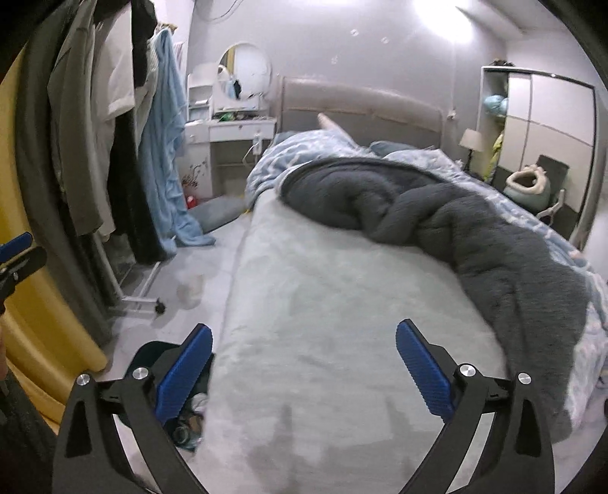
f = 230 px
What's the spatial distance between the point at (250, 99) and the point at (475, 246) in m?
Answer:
Around 1.878 meters.
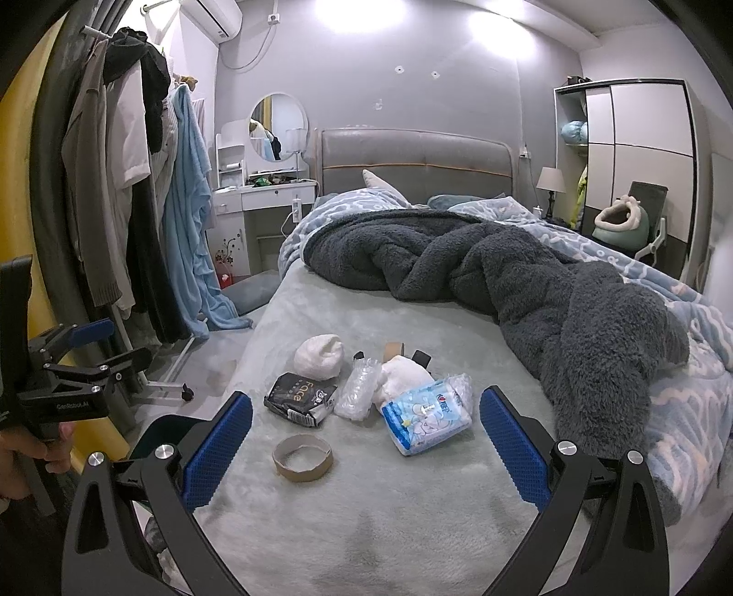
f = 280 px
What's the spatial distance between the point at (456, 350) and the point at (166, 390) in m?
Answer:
Around 1.028 meters.
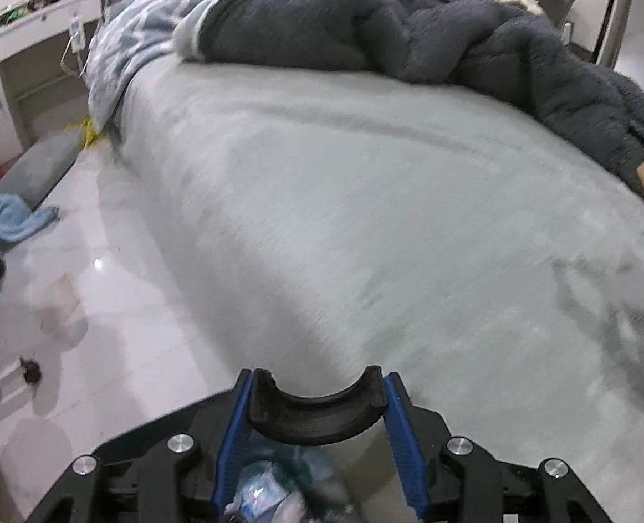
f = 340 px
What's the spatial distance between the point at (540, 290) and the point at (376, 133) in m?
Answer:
Around 0.183 meters.
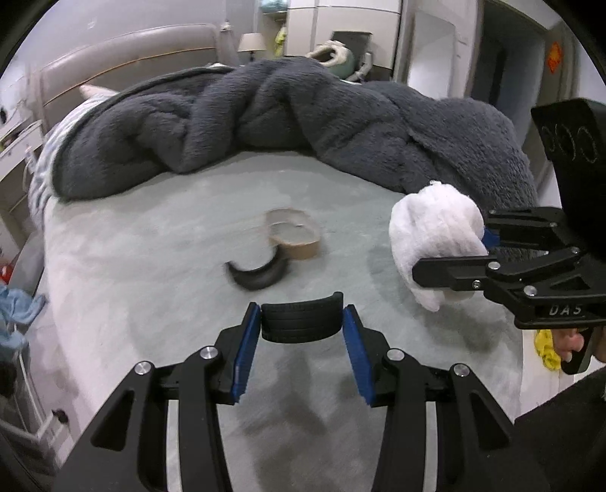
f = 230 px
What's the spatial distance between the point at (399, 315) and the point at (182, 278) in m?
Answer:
Around 0.184 meters.
